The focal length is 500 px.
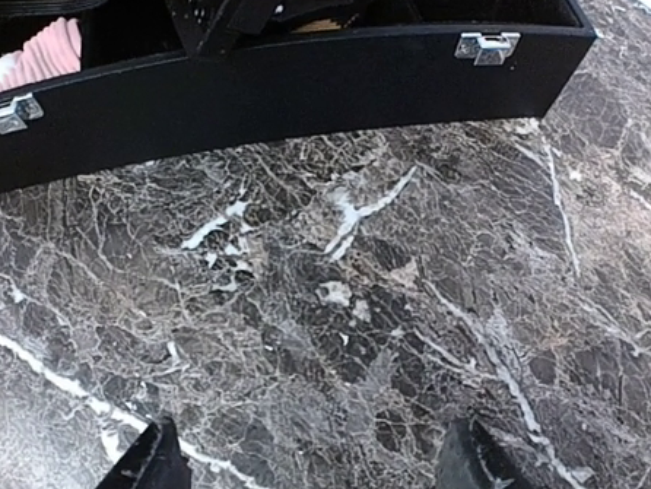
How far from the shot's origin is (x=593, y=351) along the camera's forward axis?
232 mm

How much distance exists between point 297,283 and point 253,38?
115mm

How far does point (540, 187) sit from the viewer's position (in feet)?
0.87

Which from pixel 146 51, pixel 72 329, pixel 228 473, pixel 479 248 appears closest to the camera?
pixel 228 473

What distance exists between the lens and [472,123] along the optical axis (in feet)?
0.92

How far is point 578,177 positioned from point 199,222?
217 millimetres

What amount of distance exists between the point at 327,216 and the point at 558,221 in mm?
129

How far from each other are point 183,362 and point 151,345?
0.72 inches

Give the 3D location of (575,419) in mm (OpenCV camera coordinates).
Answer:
(126, 86, 219)

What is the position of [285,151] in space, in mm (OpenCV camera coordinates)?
(-21, -50, 266)

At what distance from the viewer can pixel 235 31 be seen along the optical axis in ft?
0.57

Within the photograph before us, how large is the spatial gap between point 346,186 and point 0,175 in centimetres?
19.2

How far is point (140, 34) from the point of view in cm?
26.5

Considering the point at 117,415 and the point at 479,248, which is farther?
the point at 479,248

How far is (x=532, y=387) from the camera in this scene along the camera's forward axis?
22.5cm

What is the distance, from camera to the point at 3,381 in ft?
0.70

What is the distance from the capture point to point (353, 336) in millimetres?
231

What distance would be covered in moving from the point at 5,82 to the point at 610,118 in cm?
36.0

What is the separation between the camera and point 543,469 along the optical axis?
0.688 ft

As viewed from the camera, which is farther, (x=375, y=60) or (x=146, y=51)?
(x=146, y=51)

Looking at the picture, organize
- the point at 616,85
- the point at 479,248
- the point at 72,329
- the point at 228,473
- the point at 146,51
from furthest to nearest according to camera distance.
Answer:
the point at 616,85 → the point at 146,51 → the point at 479,248 → the point at 72,329 → the point at 228,473

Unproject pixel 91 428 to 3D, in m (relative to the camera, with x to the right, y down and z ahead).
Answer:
(-0.111, 0.086, 0.208)
